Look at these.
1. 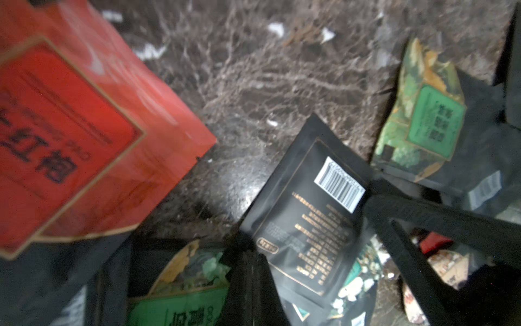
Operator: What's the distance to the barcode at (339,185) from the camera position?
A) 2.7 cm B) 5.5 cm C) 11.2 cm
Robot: C
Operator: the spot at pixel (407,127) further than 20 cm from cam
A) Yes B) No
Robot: B
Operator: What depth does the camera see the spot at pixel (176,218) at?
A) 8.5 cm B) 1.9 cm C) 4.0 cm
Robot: A
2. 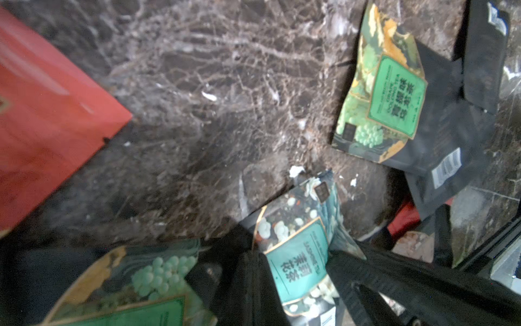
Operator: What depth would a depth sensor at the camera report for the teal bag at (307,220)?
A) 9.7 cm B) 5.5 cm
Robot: A
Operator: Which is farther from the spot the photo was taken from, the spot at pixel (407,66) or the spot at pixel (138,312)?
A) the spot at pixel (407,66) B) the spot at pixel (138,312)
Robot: A
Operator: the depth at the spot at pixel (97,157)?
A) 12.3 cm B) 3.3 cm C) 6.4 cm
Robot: C
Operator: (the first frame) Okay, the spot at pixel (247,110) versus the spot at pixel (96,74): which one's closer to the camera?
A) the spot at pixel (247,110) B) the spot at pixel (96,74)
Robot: B
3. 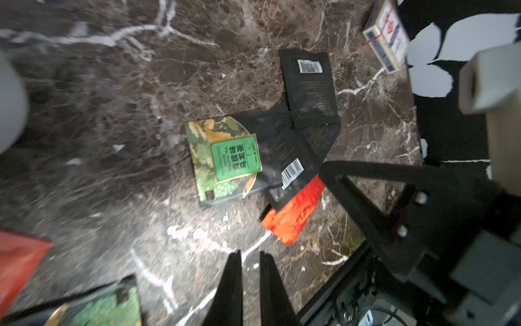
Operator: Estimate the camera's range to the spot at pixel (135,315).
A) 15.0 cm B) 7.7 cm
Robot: A
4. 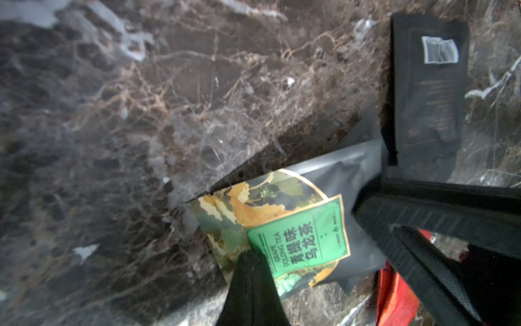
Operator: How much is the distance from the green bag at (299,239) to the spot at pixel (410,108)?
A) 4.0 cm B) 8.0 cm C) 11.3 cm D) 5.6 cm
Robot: C
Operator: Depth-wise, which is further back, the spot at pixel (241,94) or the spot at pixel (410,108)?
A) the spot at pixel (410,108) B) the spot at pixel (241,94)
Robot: A
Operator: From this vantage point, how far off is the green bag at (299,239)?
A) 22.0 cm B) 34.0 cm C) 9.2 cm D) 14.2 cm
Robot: C
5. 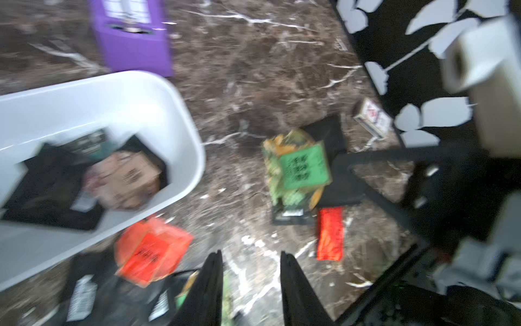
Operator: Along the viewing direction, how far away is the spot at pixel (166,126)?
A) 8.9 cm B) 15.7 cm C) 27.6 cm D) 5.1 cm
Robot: C
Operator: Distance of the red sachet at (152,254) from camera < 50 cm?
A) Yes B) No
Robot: A
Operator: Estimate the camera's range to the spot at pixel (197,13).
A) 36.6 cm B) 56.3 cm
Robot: A
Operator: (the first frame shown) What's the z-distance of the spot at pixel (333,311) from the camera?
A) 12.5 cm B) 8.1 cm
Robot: A
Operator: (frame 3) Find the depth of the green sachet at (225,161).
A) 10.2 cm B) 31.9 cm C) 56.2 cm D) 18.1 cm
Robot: D
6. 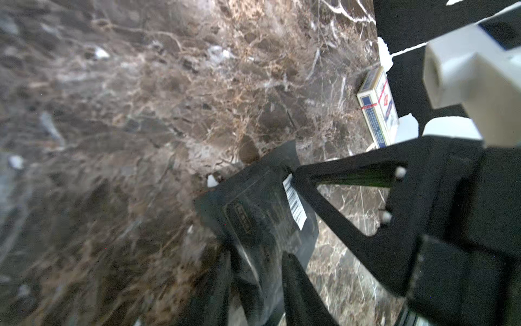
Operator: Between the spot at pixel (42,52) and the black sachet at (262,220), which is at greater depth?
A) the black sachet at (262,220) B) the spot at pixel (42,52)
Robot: A
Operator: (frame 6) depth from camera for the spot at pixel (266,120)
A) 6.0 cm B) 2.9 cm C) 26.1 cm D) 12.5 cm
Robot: D
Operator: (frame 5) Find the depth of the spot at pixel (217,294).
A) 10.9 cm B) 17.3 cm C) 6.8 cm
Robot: C
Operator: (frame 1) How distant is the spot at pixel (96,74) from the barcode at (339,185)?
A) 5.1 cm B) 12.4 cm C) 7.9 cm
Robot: B
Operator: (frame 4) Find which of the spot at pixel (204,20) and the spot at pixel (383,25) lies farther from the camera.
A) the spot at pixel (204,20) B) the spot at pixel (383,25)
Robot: B
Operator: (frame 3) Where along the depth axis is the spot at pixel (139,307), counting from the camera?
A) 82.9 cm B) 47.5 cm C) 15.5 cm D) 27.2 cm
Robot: C
